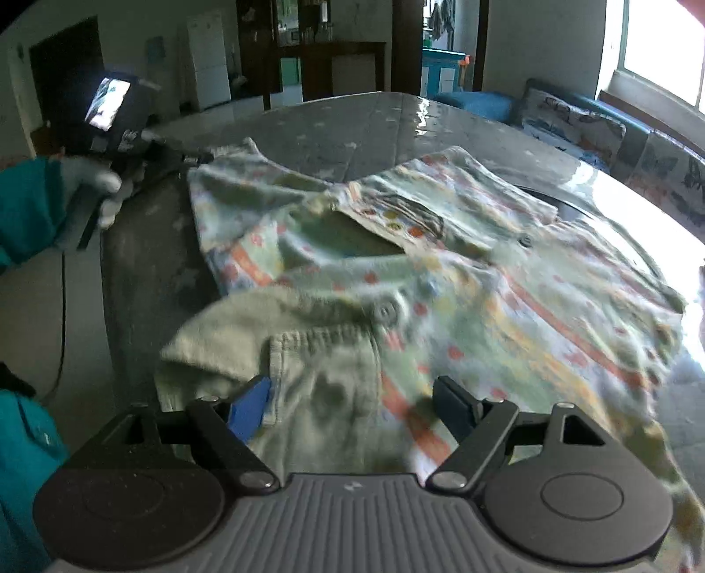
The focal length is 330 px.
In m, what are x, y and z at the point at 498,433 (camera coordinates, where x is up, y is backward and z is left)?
(-0.033, -0.075, -0.038)

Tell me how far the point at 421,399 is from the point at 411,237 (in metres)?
0.137

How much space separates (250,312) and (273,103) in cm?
402.0

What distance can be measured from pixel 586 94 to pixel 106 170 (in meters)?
2.142

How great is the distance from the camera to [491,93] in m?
1.481

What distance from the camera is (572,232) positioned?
26.7 cm

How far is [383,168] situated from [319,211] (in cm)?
13.5

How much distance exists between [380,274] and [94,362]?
0.688ft

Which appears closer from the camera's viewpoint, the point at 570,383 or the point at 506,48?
the point at 570,383

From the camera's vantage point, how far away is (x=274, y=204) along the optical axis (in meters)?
0.279

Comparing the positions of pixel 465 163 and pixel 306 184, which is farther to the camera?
pixel 465 163

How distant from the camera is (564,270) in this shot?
232 mm

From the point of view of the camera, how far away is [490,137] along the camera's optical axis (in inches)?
18.15

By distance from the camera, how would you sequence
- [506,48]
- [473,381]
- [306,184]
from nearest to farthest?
[473,381], [306,184], [506,48]

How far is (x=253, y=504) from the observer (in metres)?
0.046

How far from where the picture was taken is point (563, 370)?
164 mm

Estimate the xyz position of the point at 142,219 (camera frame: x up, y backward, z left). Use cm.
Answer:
(9.4, -29.6, 23.0)

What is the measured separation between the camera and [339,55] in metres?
2.408

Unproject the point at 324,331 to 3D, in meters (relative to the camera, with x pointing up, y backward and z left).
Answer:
(-0.014, -0.178, 0.015)

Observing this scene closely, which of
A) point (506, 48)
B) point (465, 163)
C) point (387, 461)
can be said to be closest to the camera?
point (387, 461)

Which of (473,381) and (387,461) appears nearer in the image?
(387,461)

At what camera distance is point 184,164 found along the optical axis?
0.925ft

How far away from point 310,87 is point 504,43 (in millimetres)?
2029
